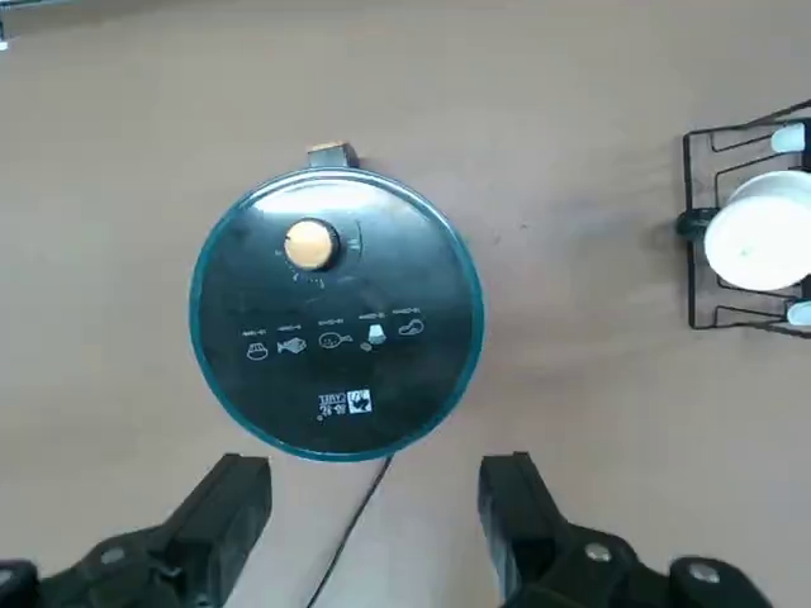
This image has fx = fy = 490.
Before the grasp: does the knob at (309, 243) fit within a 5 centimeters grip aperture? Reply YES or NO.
YES
